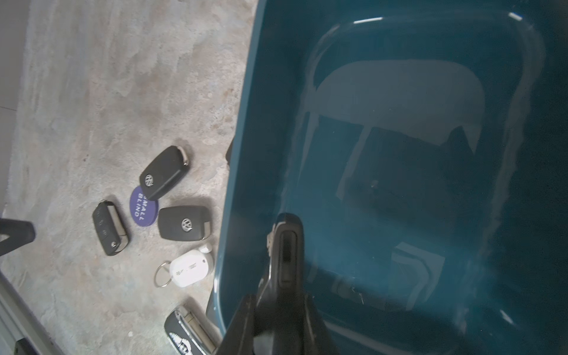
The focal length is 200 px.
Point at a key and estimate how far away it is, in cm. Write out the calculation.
Location: (168, 168)
Edge pixels: (152, 160), (175, 184)
Span in the image = √((175 − 152)² + (184 − 160)²) = 33 px
Real span ≈ 3.9 cm
Depth = focal length × real span ÷ span in the image = 200 × 3.9 ÷ 33 = 23.6 cm
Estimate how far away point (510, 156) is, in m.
0.12
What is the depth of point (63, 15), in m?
0.33
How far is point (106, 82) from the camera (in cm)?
28.5
